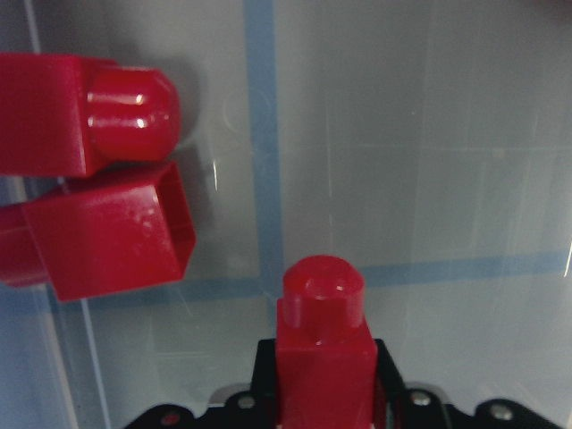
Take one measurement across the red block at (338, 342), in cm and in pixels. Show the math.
Actual span ~ 3.1 cm
Edges: (276, 342), (374, 342)
Span in pixels = 374 - 276 = 98 px
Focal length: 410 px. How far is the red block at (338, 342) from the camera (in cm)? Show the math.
Distance from the camera = focal length * actual span / span in pixels = 410 * 3.1 / 98 = 13.0 cm
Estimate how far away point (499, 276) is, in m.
0.18
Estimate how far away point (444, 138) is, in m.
0.15
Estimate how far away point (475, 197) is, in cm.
16.4
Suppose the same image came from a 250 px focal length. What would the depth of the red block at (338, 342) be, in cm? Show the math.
Distance from the camera = focal length * actual span / span in pixels = 250 * 3.1 / 98 = 7.9 cm
